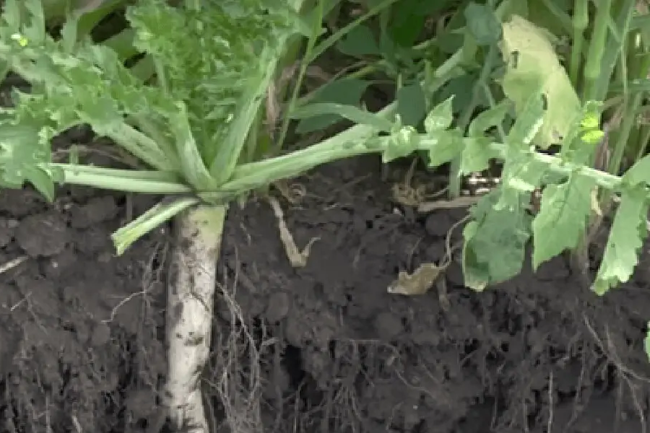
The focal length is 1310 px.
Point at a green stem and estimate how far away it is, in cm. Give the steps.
Pixel: (377, 146)
Endpoints: (238, 166), (620, 180)
Size in the image = √((620 − 238)² + (180 − 166)²) = 382 px
Actual size ≈ 25.0 cm
Distance from the camera = focal length × actual size ÷ size in the image = 1310 × 25.0 ÷ 382 = 85.7 cm
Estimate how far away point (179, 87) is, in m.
0.83
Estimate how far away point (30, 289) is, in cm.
88.9
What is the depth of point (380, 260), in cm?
92.5
